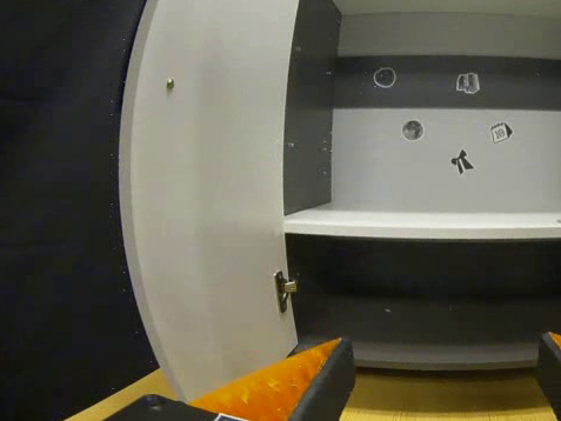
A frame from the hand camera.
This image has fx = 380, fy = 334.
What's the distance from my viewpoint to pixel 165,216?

276 mm

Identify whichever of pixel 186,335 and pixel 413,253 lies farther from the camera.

pixel 413,253

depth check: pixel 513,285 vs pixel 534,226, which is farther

pixel 513,285

